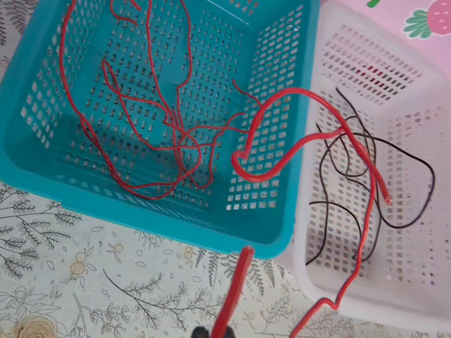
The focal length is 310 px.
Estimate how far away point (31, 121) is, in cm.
25.7
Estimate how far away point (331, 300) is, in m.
0.308
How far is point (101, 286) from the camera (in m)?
0.317
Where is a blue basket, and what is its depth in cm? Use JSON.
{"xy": [89, 14], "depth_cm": 32.1}
